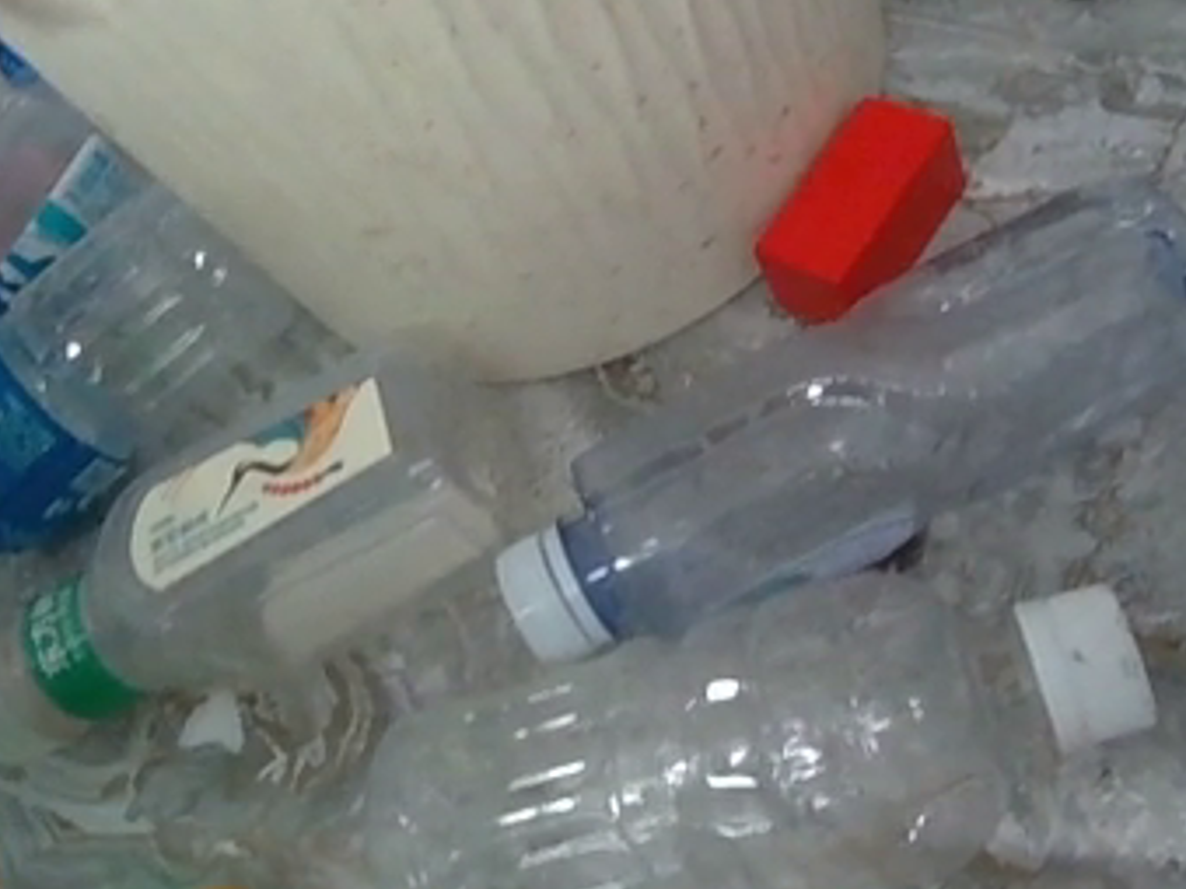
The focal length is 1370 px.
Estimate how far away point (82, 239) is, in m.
0.449
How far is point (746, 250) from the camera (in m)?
0.391
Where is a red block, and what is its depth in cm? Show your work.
Pixel: (886, 183)
Opposite edges: (792, 314), (937, 112)
Size in the image = √((937 − 792)² + (314 − 112)²) = 249 px
Real size ≈ 6.8 cm
Depth = focal length × real size / size in the image = 1370 × 6.8 / 249 = 37.4 cm
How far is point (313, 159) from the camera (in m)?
0.319
